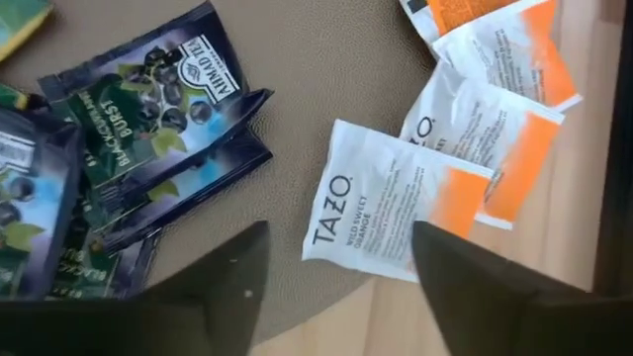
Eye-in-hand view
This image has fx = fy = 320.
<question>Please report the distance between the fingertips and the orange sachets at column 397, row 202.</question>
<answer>~45mm</answer>
